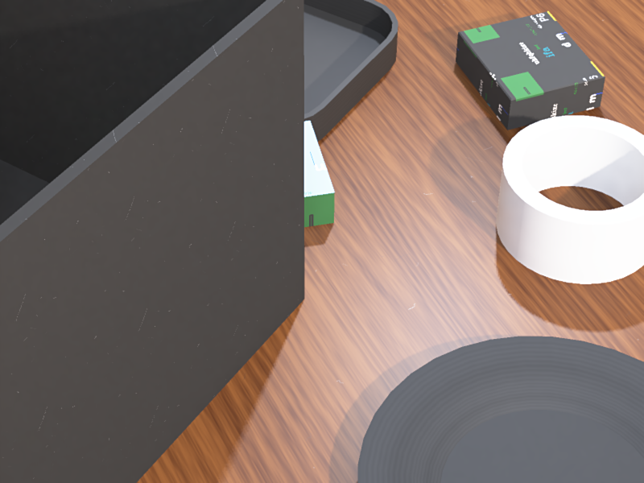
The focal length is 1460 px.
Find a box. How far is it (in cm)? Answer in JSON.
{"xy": [529, 70], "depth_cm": 97.2}
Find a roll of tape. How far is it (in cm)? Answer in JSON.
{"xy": [563, 229], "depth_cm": 84.0}
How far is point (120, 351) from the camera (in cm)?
69.0
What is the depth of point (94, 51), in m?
0.816
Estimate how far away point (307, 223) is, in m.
0.897
